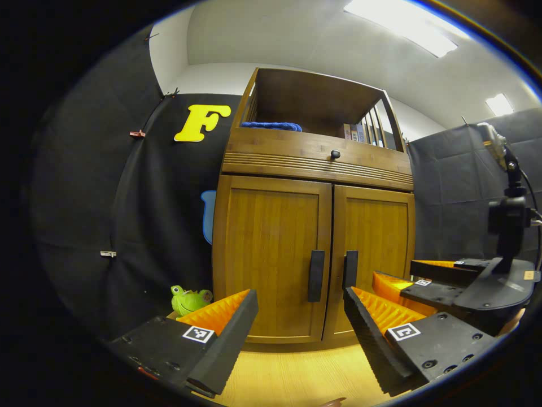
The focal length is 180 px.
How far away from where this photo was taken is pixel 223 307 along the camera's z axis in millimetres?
109

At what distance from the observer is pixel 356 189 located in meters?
0.430

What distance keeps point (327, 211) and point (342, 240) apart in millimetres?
90

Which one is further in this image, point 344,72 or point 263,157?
point 344,72

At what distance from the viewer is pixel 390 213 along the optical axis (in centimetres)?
42.2

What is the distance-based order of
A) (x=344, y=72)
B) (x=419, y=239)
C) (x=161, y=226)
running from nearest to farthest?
(x=161, y=226) < (x=419, y=239) < (x=344, y=72)

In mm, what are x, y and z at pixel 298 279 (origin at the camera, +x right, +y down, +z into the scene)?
(61, 203, 387)

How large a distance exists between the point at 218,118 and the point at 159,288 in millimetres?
1096

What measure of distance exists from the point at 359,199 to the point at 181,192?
780 mm

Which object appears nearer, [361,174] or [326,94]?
[361,174]

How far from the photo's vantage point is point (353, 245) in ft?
1.329

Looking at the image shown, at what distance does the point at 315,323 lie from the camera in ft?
1.195

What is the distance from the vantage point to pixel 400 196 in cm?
42.8

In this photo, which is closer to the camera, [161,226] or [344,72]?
[161,226]

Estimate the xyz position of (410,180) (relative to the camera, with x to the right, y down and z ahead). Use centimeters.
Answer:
(43.1, -8.6, 43.6)

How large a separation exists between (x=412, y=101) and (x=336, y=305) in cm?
271.7

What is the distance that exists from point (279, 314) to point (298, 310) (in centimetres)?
5.0

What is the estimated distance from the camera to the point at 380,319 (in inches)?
2.85

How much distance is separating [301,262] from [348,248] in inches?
4.95

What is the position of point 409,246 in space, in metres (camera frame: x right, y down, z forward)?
(0.403, 0.146, 0.403)

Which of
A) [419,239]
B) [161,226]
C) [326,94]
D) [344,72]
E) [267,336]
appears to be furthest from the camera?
[344,72]

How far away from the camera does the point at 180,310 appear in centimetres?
40.9

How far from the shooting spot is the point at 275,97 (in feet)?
2.465
